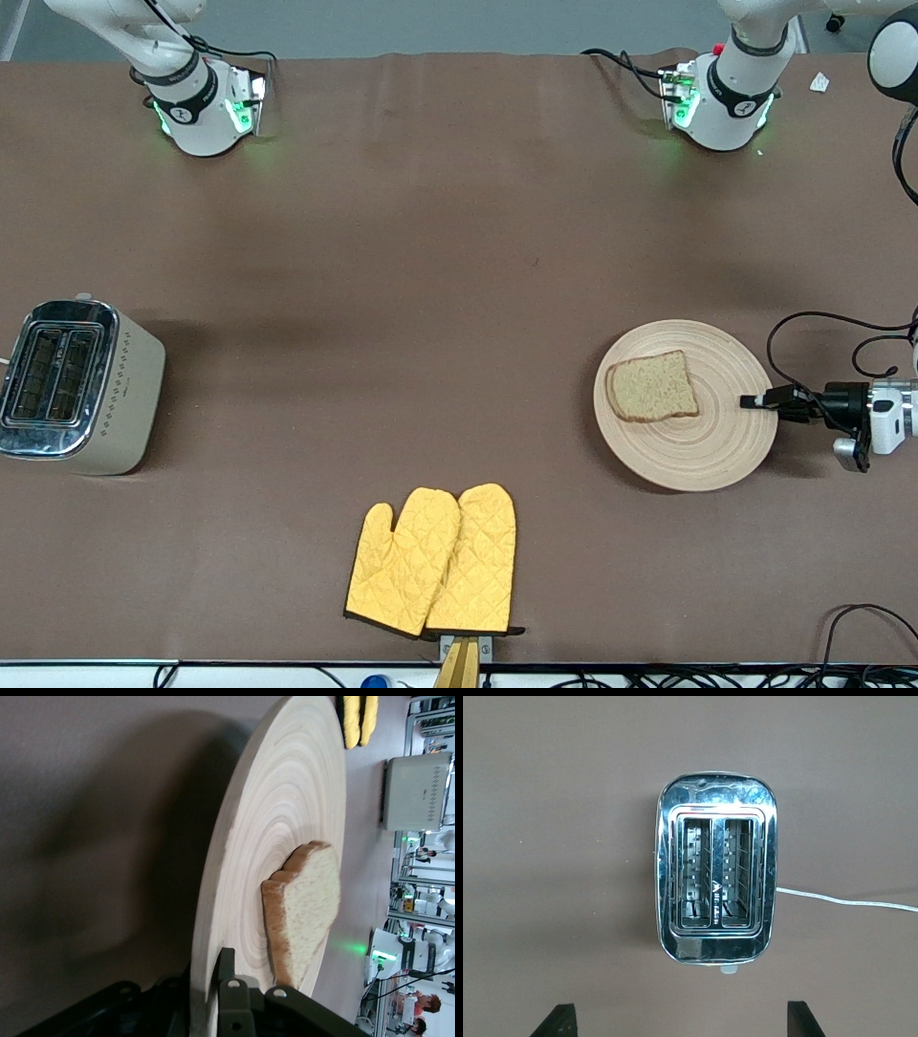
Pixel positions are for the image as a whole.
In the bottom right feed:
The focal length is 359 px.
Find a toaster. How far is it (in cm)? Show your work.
Position in the image: (715, 879)
Edge pixels: (713, 963), (718, 772)
Span in pixels = √((718 - 713)² + (963 - 772)²) = 191 px
Physical span ≈ 24.2 cm
Distance = focal length · physical span / span in pixels = 359 · 24.2 / 191 = 45.5 cm
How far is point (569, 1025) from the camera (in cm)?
15.1
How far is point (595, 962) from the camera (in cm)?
64.6
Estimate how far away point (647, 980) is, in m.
0.66
